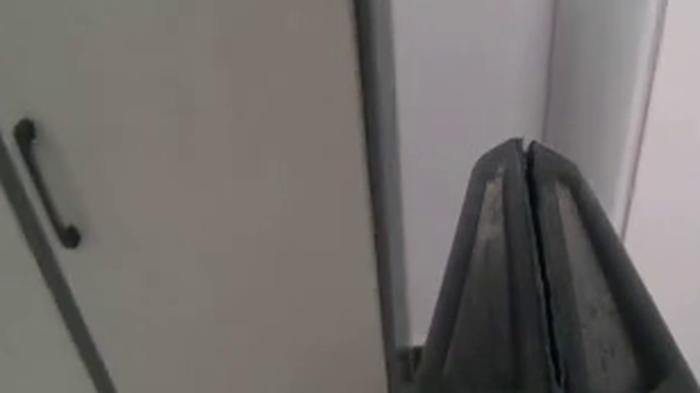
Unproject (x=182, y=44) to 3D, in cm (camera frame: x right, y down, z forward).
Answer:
(-9.6, -9.0, 47.0)

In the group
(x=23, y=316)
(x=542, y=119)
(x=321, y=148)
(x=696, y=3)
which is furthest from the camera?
(x=542, y=119)

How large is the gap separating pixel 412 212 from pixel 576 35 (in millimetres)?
326

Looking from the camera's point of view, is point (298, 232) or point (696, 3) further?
point (298, 232)

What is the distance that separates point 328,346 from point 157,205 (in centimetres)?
18.5

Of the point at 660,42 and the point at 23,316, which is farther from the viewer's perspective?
the point at 23,316

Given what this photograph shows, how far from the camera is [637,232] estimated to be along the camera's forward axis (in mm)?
534

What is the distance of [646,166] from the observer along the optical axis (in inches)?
19.54

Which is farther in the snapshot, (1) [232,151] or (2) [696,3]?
(1) [232,151]

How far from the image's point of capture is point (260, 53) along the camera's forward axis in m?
0.467

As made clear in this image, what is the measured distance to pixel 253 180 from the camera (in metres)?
0.530

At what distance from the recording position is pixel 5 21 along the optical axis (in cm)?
47.3

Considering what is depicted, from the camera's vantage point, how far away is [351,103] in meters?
0.483

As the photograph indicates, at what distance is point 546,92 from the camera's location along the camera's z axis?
0.777 metres

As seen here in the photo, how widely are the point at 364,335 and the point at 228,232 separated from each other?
0.145 metres

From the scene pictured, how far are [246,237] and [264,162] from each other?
7.1 cm

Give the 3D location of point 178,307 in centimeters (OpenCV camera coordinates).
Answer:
(-13.0, 8.6, 61.7)

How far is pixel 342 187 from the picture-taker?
52.6cm

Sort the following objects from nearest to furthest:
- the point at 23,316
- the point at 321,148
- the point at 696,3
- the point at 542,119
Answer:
the point at 696,3
the point at 321,148
the point at 23,316
the point at 542,119

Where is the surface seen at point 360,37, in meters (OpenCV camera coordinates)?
(0.007, -0.094, 0.453)

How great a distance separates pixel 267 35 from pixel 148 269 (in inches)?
8.78

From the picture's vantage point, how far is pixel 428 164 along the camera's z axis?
33.17 inches

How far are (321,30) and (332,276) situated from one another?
0.668 ft
